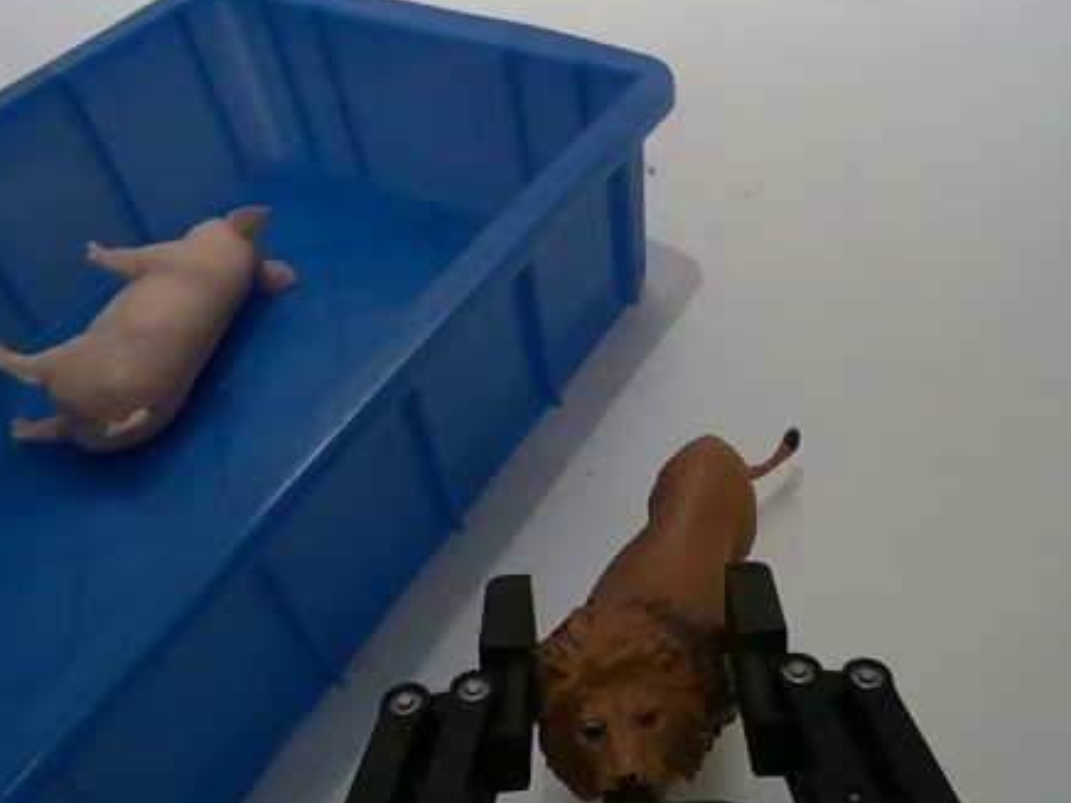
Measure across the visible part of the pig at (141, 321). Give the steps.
True size ~ 9.3 cm
Endpoints: (22, 441), (257, 207)
Size in pixels = sqrt((257 - 22)**2 + (441 - 207)**2) = 332 px
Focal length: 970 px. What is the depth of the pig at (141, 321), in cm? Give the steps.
Depth = focal length * true size / size in pixels = 970 * 9.3 / 332 = 27.2 cm
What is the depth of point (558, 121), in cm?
28.6
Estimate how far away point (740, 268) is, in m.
0.311
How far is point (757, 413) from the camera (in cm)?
26.9
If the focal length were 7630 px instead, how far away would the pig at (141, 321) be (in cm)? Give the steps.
Depth = focal length * true size / size in pixels = 7630 * 9.3 / 332 = 213.7 cm
